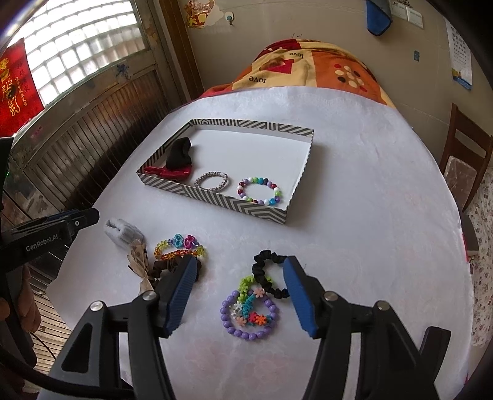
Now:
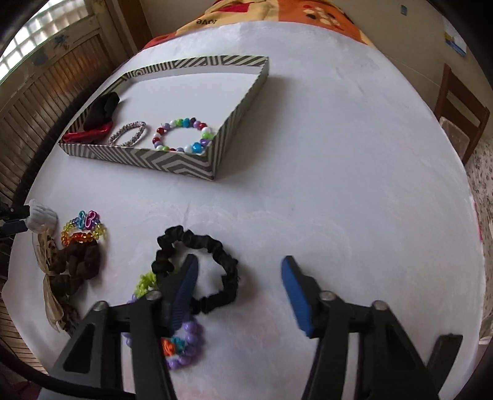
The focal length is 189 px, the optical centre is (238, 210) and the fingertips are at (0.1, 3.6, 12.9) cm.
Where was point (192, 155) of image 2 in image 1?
[277, 209]
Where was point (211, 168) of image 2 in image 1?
[286, 217]
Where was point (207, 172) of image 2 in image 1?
[283, 219]
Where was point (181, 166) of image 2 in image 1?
[266, 214]
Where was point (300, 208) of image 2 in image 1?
[335, 243]
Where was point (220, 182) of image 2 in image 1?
[289, 225]
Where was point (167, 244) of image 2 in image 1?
[261, 260]
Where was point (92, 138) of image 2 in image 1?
[179, 178]
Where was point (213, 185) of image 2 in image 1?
[285, 227]
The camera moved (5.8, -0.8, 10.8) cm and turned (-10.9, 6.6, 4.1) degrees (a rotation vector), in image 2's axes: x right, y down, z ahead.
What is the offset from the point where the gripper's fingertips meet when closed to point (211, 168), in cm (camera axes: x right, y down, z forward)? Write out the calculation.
Same point in image 1: (286, 217)
Lens distortion: small
With the camera's turn undone = (286, 217) rotated by (10.9, -6.6, -4.1) degrees = (263, 178)
Parallax in x = 263 − 211 = 52 px
Pixels from centre = 263 − 238 = 25 px
Depth = (focal length × move right − pixels from centre × move ahead) / parallax = (189 × 5.8 − 25 × 10.8) / 52 = (1096.2 − 270) / 52 = 826.2 / 52 = 15.9 cm
Right of the camera = (x − centre x) × depth / focal length = (211 − 238) × 15.9 / 189 = -2.3 cm
Down from the camera = (y − centre y) × depth / focal length = (168 − 210) × 15.9 / 189 = -3.5 cm
Offset = (right, down, depth) − fingertips = (-2.3, -3.5, 15.9) − (0.1, 3.6, 12.9) = (-2.4, -7.1, 3.0) cm
Would the fingertips close on that exact spot? no
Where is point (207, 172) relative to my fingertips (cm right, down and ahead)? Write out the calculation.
Same point in image 1: (283, 219)
Lens distortion: small
With the camera's turn undone = (283, 219) rotated by (10.9, -6.6, -4.1) degrees = (260, 181)
Parallax in x = 260 − 207 = 53 px
Pixels from centre = 260 − 238 = 22 px
Depth = (focal length × move right − pixels from centre × move ahead) / parallax = (189 × 5.8 − 22 × 10.8) / 53 = (1096.2 − 237.6) / 53 = 858.6 / 53 = 16.2 cm
Right of the camera = (x − centre x) × depth / focal length = (207 − 238) × 16.2 / 189 = -2.7 cm
Down from the camera = (y − centre y) × depth / focal length = (172 − 210) × 16.2 / 189 = -3.3 cm
Offset = (right, down, depth) − fingertips = (-2.7, -3.3, 16.2) − (0.1, 3.6, 12.9) = (-2.8, -6.9, 3.3) cm
Would the fingertips close on that exact spot? no
